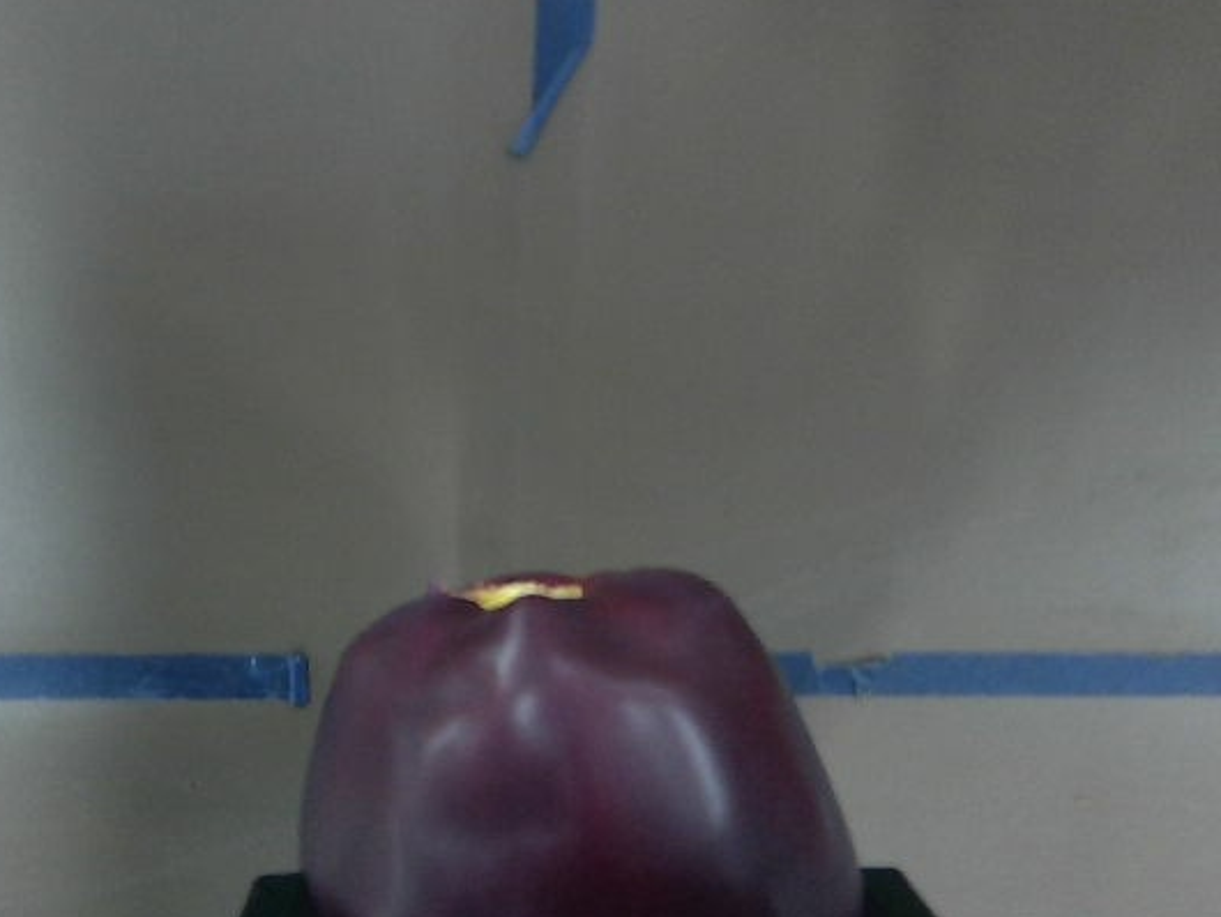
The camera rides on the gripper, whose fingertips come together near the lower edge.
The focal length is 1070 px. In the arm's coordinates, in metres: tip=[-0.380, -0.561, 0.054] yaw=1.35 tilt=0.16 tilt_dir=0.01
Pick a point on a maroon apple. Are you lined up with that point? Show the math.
Maroon apple: at (579, 851)
Where the gripper would land: (572, 910)
Offset right in the picture ≈ -0.002 m
Offset up in the picture ≈ 0.025 m
Picture right, in the arm's axes = (cos(yaw), sin(yaw)) = (cos(1.35), sin(1.35)) = (0.219, 0.976)
Picture up, in the arm's axes = (-sin(yaw), cos(yaw)) = (-0.976, 0.219)
Move = offset right × picture right + offset up × picture up = -0.002 × (0.219, 0.976) + 0.025 × (-0.976, 0.219) = (-0.025, 0.004) m
New position = tip + move = (-0.380, -0.561) + (-0.025, 0.004) = (-0.405, -0.557) m
Length of the move = √((-0.025)² + 0.004²) = 0.025 m
Lined up (within 0.02 m)? 0.025 ≥ 0.02, so no
